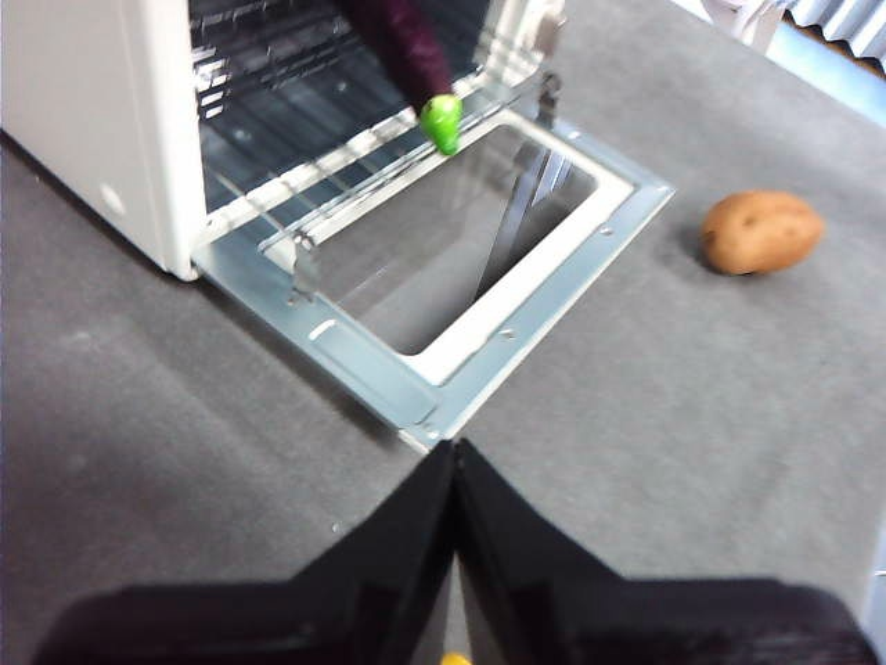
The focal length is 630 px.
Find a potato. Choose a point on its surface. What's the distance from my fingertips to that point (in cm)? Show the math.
Where the fingertips would meet: pixel (458, 484), depth ≈ 12.3 cm
Potato: pixel (757, 229), depth ≈ 45.1 cm
Forward = object depth - fingertip depth = 45.1 - 12.3 = 32.8 cm
Right of the fingertips ≈ 21.6 cm
Down from the fingertips ≈ -10.4 cm
Total distance = sqrt(forward^2 + right^2 + down^2) = sqrt(32.8^2 + 21.6^2 + (-10.4)^2) = 40.6 cm
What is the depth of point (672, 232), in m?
0.502
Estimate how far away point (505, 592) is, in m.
0.074
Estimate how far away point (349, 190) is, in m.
0.379
